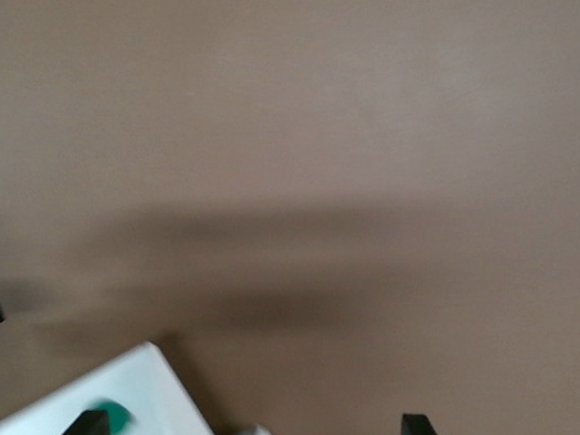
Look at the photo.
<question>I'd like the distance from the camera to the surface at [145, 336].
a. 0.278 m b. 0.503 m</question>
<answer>b. 0.503 m</answer>
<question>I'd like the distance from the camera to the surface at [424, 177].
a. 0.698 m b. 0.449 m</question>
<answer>b. 0.449 m</answer>
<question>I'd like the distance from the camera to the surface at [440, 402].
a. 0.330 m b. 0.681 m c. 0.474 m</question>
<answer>c. 0.474 m</answer>
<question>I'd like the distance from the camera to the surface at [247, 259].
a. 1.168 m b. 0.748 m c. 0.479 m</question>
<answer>c. 0.479 m</answer>
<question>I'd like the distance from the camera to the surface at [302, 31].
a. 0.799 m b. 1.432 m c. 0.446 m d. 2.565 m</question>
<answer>c. 0.446 m</answer>
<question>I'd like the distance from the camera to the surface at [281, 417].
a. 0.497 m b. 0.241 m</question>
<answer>a. 0.497 m</answer>
